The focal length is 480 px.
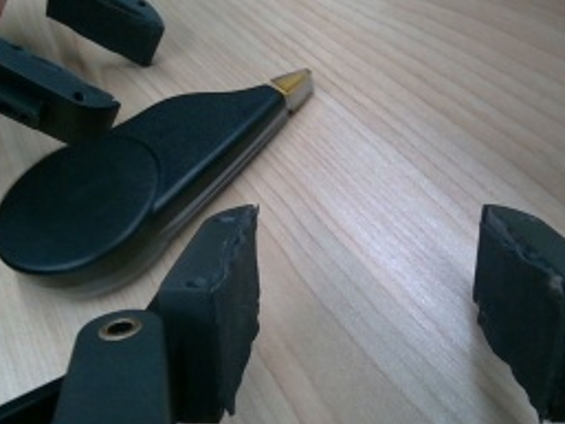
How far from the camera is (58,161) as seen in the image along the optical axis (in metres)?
0.147

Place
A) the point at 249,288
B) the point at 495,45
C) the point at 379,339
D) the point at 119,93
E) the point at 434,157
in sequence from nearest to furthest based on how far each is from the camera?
the point at 249,288
the point at 379,339
the point at 434,157
the point at 495,45
the point at 119,93

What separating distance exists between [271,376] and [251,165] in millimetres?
66

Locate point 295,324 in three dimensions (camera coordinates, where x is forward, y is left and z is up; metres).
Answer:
(0.117, -0.003, -0.027)

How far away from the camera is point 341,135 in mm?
149

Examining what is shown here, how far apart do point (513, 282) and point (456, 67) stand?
10.1cm

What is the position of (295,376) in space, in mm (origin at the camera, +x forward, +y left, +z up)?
(110, -3, -38)

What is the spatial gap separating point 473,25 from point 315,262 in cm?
10.7

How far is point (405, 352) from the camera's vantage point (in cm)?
10.6

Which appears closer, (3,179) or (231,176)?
(231,176)

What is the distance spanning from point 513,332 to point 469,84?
0.097 m

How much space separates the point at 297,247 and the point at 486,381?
0.057 m

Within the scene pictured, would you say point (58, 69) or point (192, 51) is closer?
point (58, 69)

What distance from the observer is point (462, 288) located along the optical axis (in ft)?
0.365

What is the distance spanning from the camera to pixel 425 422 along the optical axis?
0.097 m

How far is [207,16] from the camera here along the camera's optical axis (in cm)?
20.6

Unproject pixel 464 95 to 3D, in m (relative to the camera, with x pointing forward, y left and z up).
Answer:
(0.147, -0.058, 0.037)

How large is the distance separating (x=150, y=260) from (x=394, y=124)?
8.2 centimetres

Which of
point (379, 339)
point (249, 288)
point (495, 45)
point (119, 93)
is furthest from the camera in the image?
point (119, 93)

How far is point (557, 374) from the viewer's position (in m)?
0.065

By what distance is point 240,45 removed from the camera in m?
0.189

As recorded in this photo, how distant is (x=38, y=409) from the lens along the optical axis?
64 mm
